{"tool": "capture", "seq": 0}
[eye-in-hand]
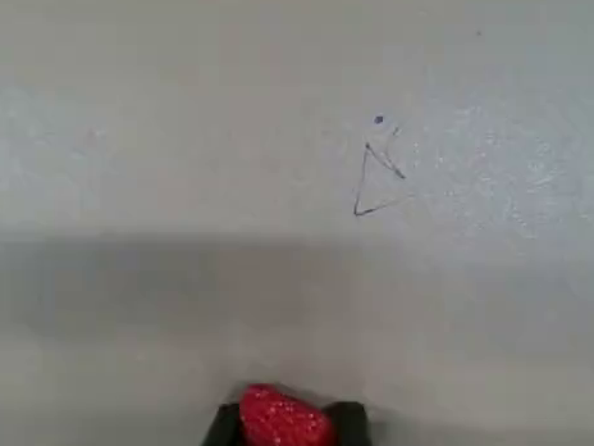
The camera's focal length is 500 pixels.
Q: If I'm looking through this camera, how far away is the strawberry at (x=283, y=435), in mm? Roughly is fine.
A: 136 mm
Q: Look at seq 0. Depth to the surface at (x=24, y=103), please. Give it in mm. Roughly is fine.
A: 156 mm
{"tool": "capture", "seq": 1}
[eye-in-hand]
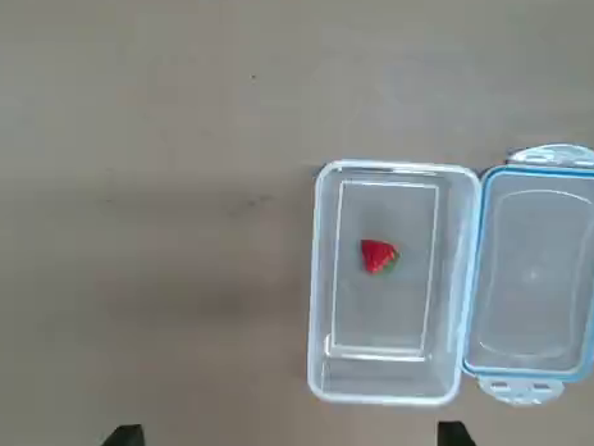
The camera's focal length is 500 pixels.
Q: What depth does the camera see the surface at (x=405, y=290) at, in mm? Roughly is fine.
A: 477 mm
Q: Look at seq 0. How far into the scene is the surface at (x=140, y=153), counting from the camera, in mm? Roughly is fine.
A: 154 mm
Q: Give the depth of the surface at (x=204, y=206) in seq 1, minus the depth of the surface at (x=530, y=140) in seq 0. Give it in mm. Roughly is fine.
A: 331 mm
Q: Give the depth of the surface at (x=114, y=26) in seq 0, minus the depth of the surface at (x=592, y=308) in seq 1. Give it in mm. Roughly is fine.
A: -298 mm
